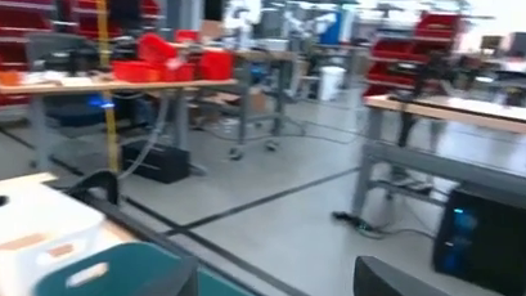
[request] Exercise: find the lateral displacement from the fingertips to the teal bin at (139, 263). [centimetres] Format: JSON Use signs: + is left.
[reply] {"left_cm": 12.2}
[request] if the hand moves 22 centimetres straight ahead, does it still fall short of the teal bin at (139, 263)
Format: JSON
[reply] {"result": true}
